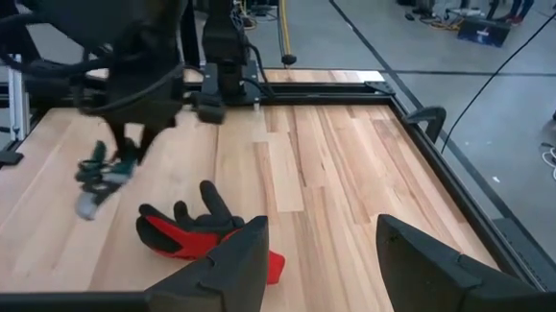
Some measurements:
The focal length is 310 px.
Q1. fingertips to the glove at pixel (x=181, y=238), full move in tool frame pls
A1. left by 0.143 meters / down by 0.138 meters / forward by 0.213 meters

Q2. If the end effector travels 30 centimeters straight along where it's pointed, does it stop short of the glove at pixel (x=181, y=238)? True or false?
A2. false

